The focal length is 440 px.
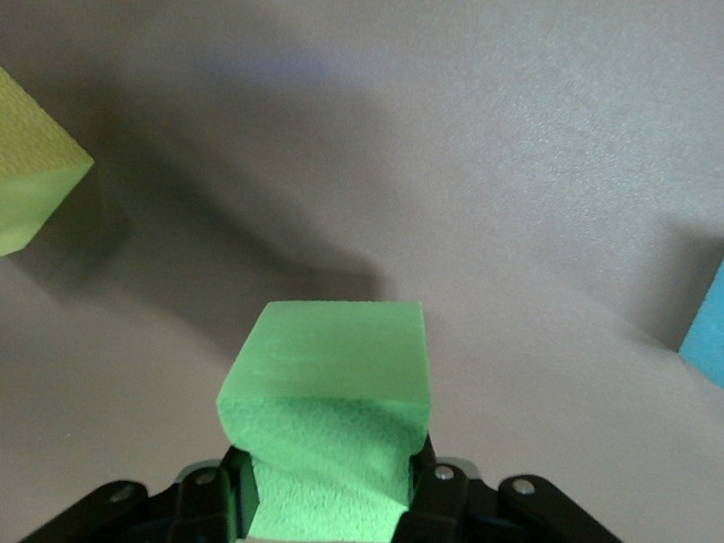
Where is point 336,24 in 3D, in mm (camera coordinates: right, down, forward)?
(-11, -96, 168)

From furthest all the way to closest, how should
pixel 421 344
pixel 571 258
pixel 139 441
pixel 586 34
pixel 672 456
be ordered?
pixel 139 441
pixel 672 456
pixel 571 258
pixel 586 34
pixel 421 344

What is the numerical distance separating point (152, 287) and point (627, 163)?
0.219 meters

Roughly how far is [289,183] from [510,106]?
0.316 feet

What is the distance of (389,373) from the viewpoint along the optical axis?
12.7cm

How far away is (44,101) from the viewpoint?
186 mm

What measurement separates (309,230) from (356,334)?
68 mm

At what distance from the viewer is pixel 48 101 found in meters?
0.185

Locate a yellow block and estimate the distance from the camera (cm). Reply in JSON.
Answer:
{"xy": [35, 170], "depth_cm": 16.4}

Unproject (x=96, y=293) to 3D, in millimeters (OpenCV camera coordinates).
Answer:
(-132, 10, 214)

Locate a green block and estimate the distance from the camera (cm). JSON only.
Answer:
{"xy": [333, 363], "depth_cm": 13.2}

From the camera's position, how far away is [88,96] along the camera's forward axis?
7.23 inches

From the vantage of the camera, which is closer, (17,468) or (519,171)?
(519,171)

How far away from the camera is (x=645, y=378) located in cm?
20.8

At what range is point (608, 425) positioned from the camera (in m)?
0.219

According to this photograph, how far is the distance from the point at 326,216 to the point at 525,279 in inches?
3.68

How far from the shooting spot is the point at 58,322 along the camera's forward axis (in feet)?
0.726

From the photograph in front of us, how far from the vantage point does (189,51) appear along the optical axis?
0.175m

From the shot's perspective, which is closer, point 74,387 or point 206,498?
point 206,498
